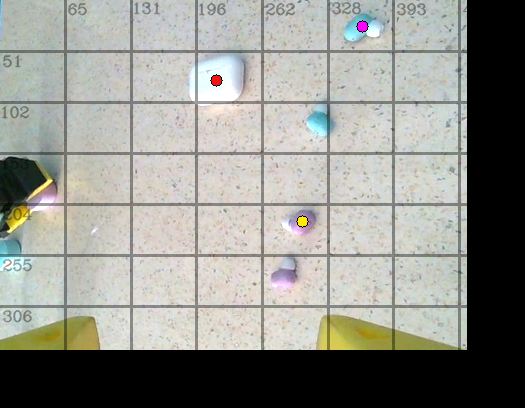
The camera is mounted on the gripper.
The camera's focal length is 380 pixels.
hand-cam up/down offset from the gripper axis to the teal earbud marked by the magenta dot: 59 mm up.
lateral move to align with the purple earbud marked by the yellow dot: 79 mm right.
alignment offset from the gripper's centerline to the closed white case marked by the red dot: 11 mm right / 10 mm up.
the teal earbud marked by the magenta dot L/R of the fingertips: Right.
